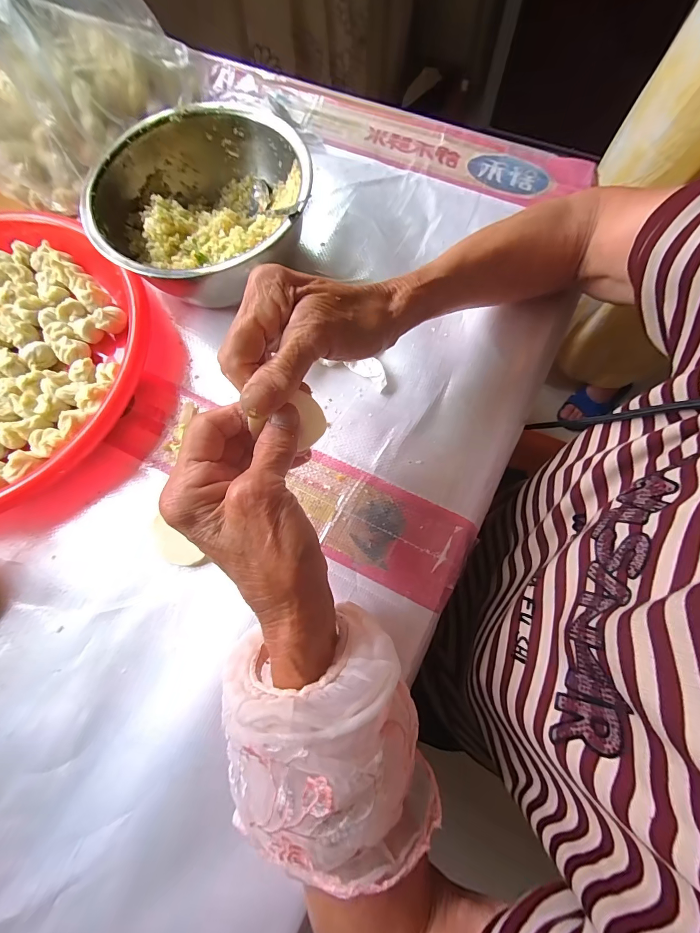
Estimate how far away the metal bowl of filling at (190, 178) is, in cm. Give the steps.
Edge pixels: (79, 202), (308, 202)
True size ≈ 21.3 cm
Size in pixels = 308 − 79 = 229 px
Focal length ≈ 350 px
Distance = focal length × true size / size in pixels = 350 × 21.3 / 229 = 32.6 cm
